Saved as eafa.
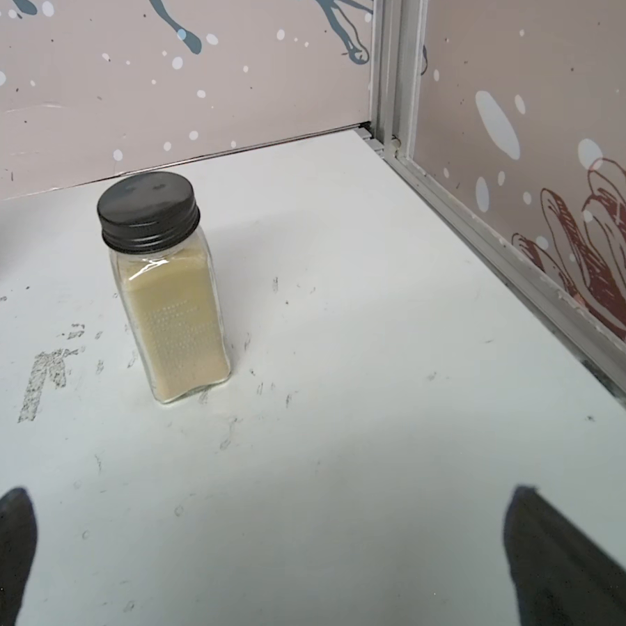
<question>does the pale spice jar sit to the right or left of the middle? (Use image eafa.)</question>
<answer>left</answer>
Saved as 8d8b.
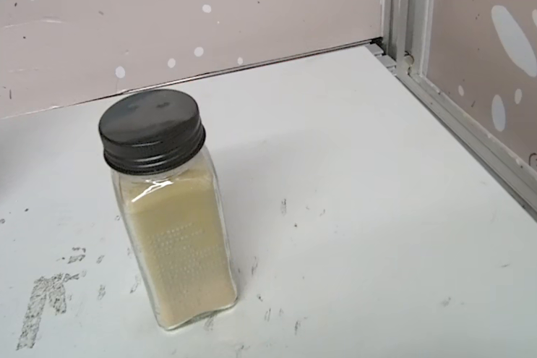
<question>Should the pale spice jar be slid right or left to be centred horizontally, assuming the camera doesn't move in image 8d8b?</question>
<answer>right</answer>
